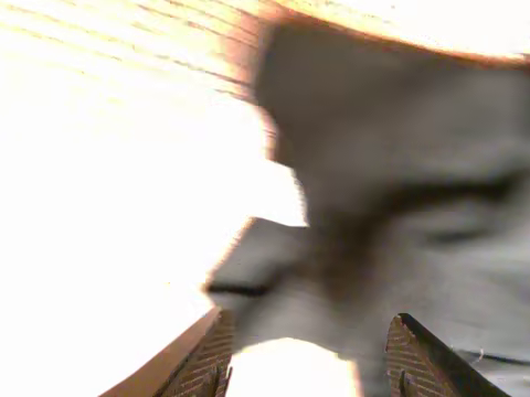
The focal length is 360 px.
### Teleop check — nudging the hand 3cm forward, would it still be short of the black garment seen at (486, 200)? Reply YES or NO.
YES.

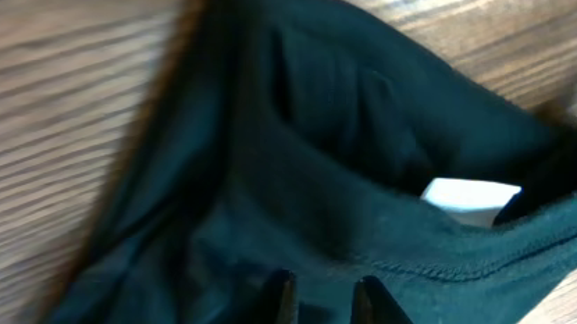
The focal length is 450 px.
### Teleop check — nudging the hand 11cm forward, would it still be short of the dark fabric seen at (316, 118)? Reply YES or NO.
NO.

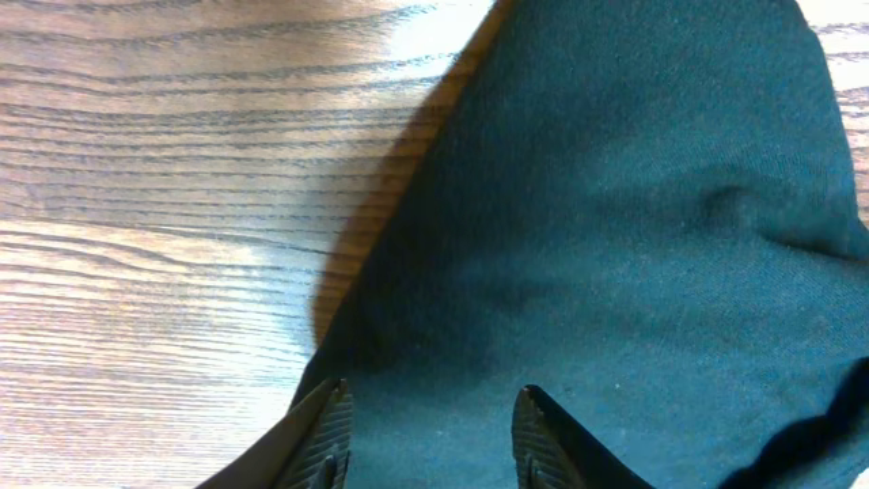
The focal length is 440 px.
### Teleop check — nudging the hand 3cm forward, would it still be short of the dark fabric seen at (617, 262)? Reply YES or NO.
YES.

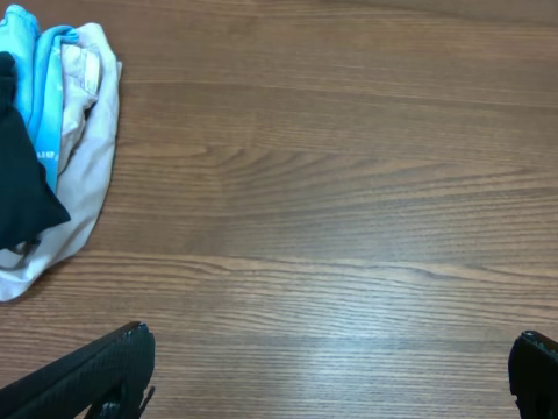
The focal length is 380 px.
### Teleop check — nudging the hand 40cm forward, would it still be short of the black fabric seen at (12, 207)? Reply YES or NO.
NO.

